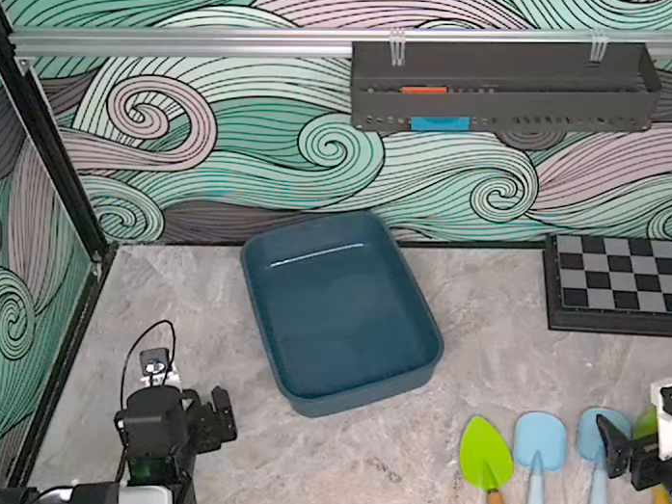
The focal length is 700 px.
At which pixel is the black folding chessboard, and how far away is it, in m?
(645, 286), 1.125 m
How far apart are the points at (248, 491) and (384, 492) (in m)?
0.18
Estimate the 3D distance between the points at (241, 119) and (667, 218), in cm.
75.0
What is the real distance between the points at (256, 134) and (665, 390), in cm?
71.8
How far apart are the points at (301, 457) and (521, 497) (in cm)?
30.5
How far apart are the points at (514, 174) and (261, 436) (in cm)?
58.9
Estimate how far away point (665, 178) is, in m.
1.19
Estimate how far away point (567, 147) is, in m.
1.14
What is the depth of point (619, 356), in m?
1.09
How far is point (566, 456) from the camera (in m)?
0.96
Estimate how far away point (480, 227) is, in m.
1.25
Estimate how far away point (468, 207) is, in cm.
122.8
